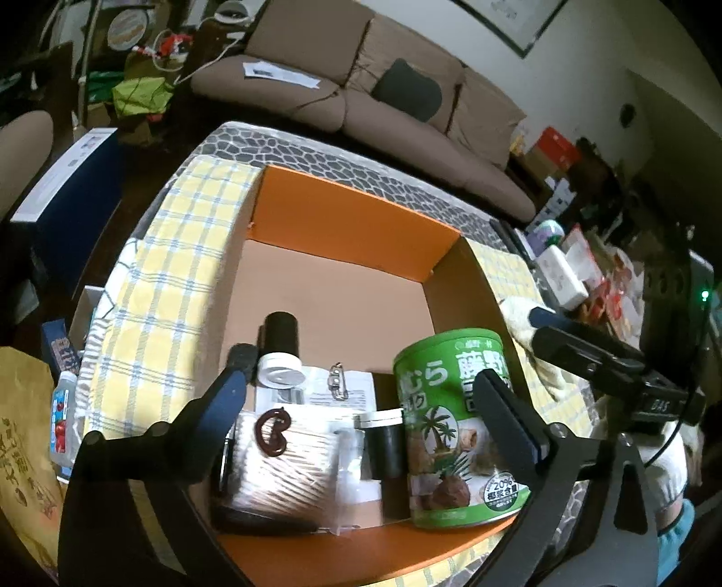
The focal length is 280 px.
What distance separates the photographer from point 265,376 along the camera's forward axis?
0.593ft

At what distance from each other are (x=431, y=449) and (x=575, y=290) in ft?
2.127

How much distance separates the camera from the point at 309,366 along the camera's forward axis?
229 mm

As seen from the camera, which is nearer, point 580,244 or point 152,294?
point 152,294

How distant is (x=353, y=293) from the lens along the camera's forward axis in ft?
0.992

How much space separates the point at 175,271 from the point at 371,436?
0.728 ft

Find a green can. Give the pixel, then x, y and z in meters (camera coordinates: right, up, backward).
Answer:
(455, 425), at (0.063, -0.087, -0.158)

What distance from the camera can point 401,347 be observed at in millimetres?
289

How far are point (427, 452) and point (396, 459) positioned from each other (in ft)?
0.090

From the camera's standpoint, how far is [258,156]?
0.396 m

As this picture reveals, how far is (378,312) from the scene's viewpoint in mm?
303

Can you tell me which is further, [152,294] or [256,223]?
[256,223]

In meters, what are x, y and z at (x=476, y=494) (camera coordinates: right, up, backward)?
(0.072, -0.124, -0.125)

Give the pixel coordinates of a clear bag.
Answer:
(292, 446)

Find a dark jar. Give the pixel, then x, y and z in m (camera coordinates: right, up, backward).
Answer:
[384, 442], at (0.019, -0.109, -0.181)

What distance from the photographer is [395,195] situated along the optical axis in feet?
1.689

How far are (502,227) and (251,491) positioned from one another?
2.680ft

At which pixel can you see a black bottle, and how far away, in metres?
(280, 347), 0.190 metres

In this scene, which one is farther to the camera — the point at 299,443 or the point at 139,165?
the point at 139,165

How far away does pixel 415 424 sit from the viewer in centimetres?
17.9

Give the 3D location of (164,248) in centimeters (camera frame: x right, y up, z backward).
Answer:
(-19.2, 4.2, -22.4)
